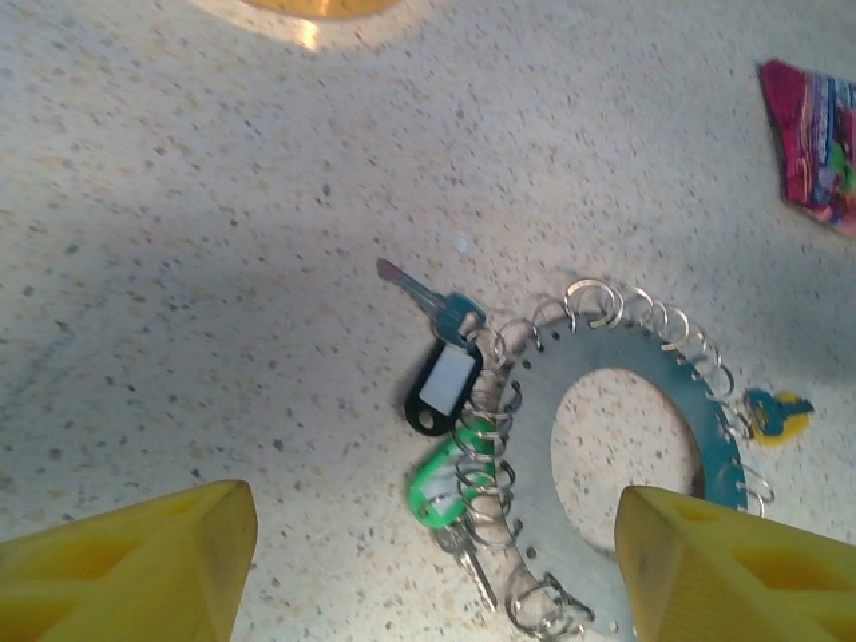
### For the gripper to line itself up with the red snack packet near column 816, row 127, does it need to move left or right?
right

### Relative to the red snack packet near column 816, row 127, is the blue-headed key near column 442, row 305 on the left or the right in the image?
left

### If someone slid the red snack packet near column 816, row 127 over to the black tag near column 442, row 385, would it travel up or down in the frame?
down

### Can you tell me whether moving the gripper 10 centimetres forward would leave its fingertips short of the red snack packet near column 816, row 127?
yep

